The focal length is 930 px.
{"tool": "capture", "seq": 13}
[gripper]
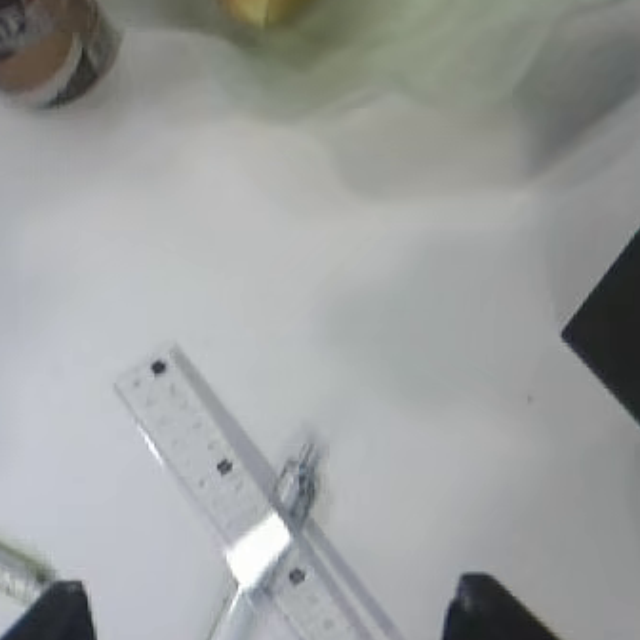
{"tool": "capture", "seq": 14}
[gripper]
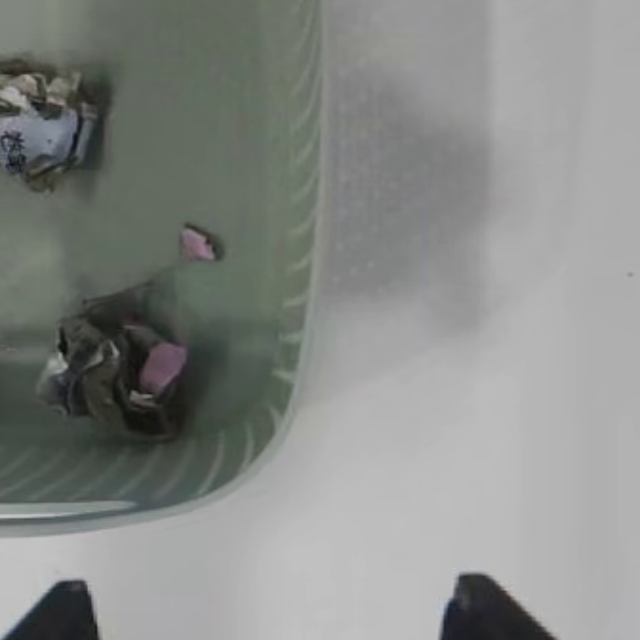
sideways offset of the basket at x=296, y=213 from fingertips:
right by 1.3 cm
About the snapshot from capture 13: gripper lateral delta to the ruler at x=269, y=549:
right by 0.6 cm
